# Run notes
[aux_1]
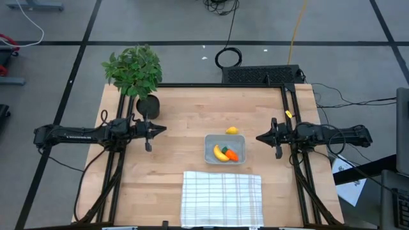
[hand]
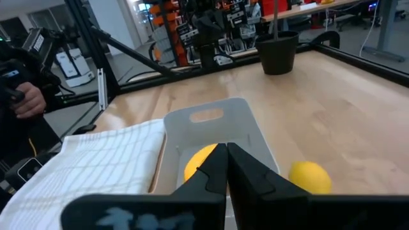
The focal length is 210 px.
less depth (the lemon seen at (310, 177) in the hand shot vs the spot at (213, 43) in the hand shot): lemon seen at (310, 177) in the hand shot
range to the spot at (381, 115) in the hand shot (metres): 0.343
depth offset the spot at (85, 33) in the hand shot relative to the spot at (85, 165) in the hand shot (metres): 0.277
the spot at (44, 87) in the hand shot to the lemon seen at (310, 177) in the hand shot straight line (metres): 0.886
